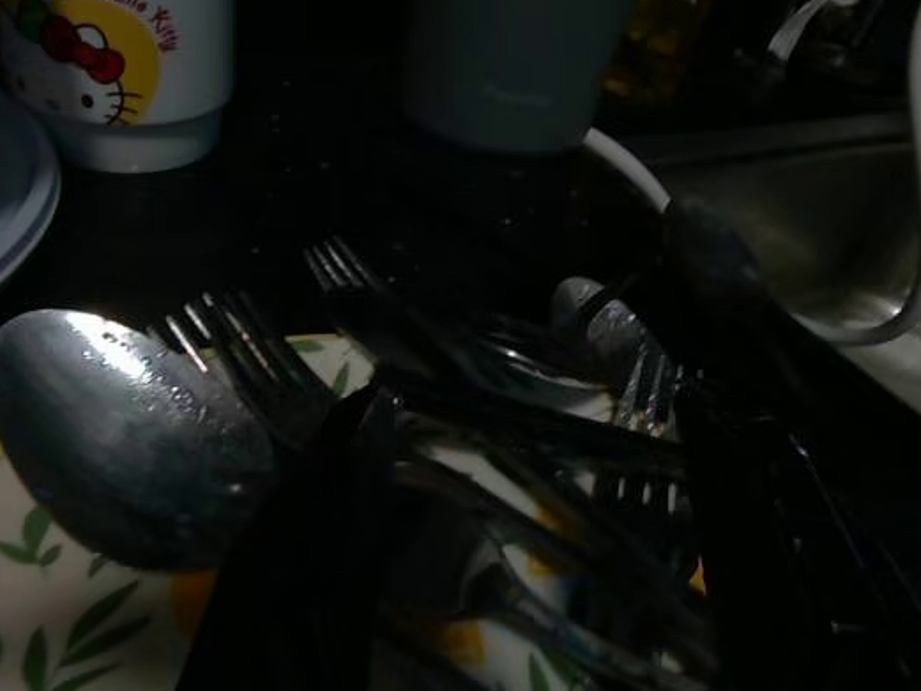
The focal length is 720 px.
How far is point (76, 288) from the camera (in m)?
0.213
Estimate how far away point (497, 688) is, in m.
0.132
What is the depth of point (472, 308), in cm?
24.4
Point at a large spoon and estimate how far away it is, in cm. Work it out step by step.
Pixel: (126, 430)
Edges: (63, 527), (167, 348)
Size in the image = √((167 - 63)² + (527 - 348)²) = 207 px
True size ≈ 3.8 cm
Distance = focal length · true size / size in the image = 720 · 3.8 / 207 = 13.2 cm
